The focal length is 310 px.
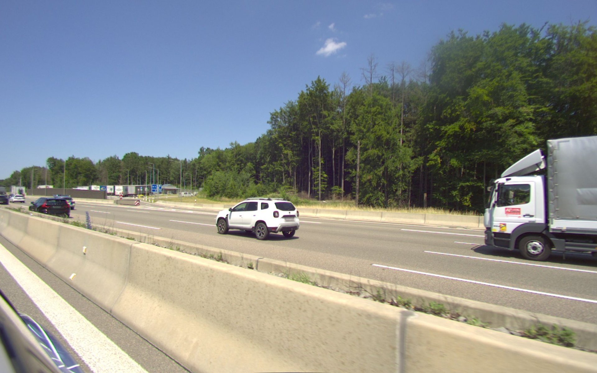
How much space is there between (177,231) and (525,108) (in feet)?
145

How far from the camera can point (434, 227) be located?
2115 centimetres

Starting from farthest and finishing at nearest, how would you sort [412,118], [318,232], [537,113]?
[412,118] > [537,113] > [318,232]

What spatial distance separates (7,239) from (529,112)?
51.3 meters

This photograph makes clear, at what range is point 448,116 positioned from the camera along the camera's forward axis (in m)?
45.0

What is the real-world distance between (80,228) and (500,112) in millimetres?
44512

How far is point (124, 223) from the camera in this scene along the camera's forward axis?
1904 cm

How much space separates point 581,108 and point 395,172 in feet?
74.6

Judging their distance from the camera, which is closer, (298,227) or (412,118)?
(298,227)

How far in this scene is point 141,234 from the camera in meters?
13.6

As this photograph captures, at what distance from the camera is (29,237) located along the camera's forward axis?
26.0 ft

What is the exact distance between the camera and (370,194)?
46185 mm

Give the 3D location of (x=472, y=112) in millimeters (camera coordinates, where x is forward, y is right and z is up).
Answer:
(42255, 24263, 9611)

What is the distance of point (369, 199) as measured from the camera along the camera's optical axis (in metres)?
48.7

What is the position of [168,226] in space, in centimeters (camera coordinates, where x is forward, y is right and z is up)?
(1803, -726, -230)

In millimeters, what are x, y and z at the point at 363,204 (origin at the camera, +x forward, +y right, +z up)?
(50533, 11347, -2932)

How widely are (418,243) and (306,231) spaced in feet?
16.3

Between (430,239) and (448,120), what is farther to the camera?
(448,120)

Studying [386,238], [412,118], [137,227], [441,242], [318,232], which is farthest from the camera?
[412,118]

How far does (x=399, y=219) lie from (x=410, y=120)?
4294 centimetres

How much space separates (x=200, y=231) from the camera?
1551 centimetres

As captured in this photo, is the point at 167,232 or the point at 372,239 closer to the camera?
the point at 372,239

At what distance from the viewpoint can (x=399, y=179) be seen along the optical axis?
46.6 metres
